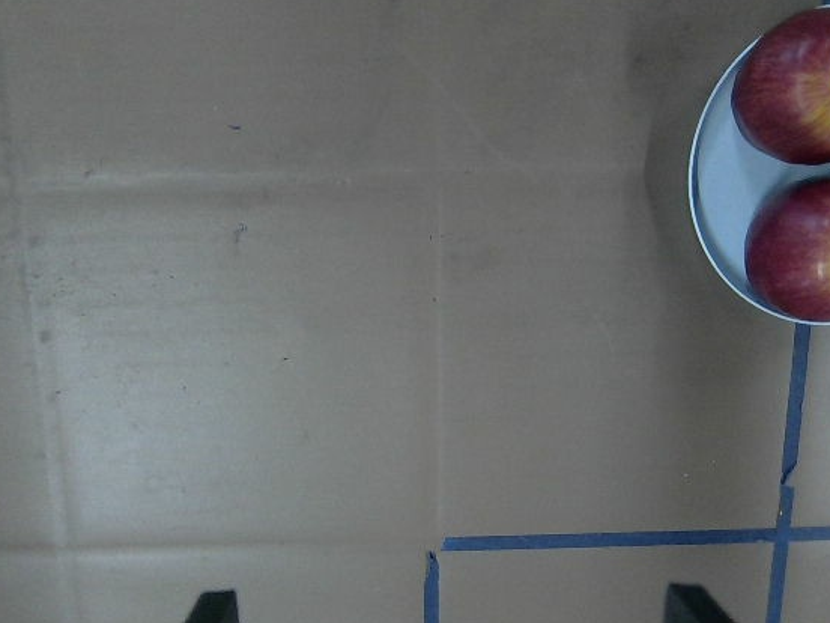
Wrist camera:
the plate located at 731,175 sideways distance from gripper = Right 18.8 centimeters
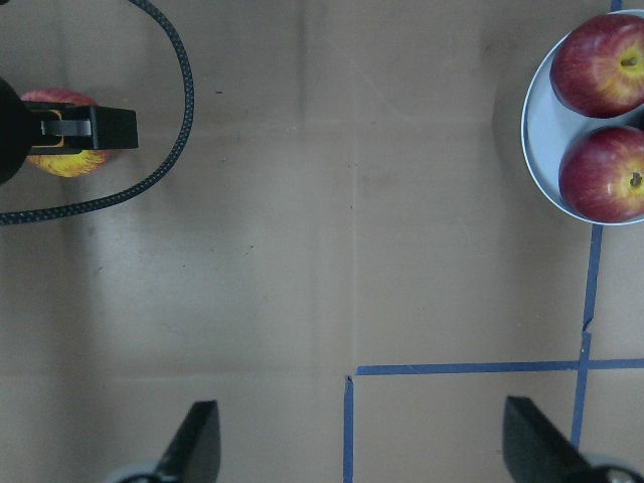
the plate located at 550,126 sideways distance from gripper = Right 19.1 centimeters
